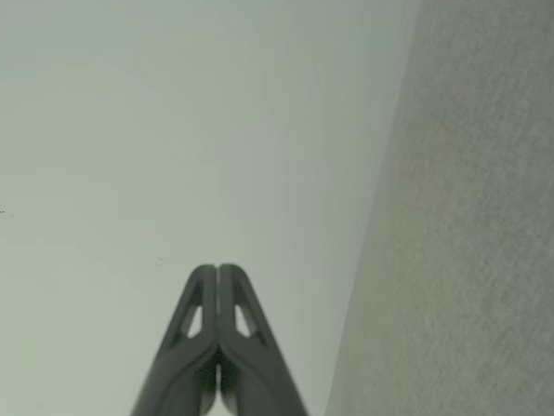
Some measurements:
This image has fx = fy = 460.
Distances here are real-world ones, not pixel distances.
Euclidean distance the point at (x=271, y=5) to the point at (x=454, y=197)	37.8 cm
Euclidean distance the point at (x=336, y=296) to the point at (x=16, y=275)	50.8 cm
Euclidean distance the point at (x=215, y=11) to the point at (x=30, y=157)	31.4 cm
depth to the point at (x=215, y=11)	54.6 cm
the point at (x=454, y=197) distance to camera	26.9 cm
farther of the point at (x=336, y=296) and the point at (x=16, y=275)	the point at (x=336, y=296)
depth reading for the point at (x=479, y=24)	25.7 cm
